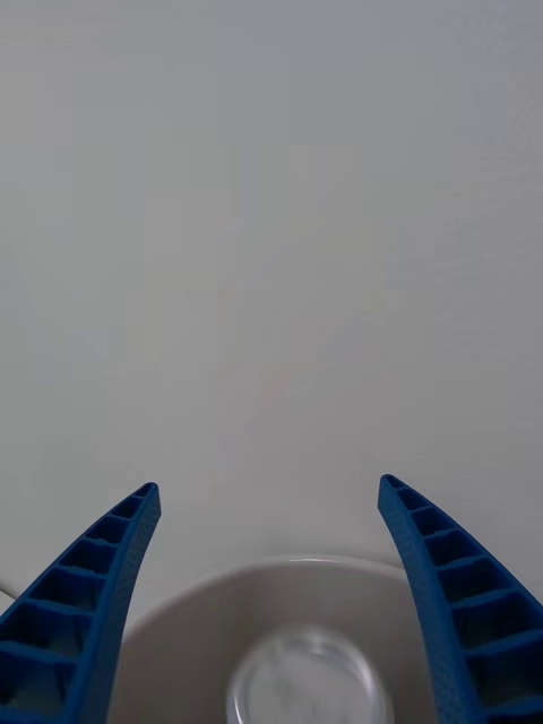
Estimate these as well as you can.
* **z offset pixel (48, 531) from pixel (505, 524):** 21.6 cm
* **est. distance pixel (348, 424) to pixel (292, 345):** 4.3 cm
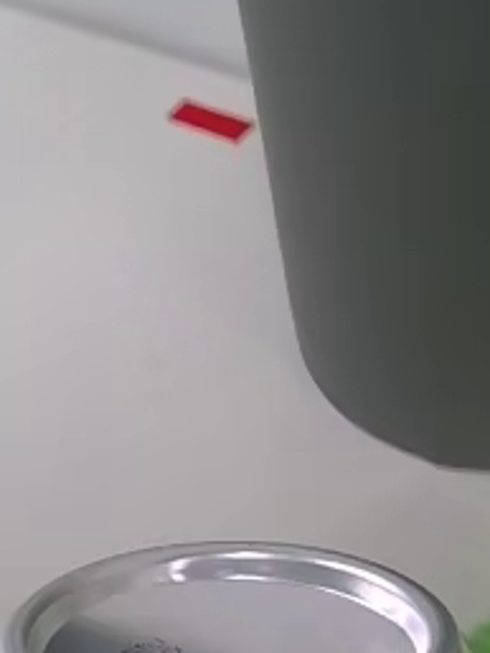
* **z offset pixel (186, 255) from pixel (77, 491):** 8.4 cm
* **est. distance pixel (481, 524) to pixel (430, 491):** 2.2 cm
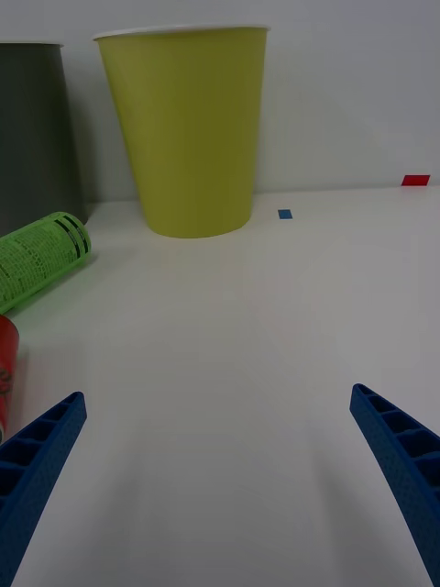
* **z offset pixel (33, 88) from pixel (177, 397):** 14.8 cm
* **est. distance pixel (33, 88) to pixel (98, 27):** 16.6 cm
